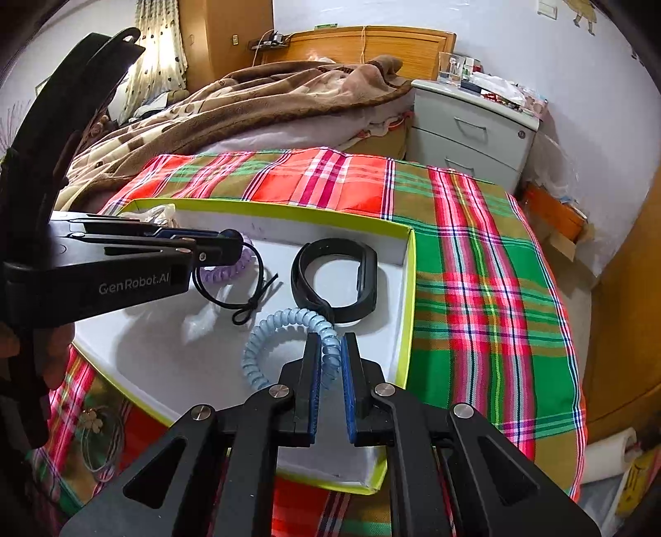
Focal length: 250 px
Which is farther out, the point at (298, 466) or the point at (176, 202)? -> point at (176, 202)
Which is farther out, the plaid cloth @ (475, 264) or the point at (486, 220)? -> point at (486, 220)
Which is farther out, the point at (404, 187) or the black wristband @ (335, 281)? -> point at (404, 187)
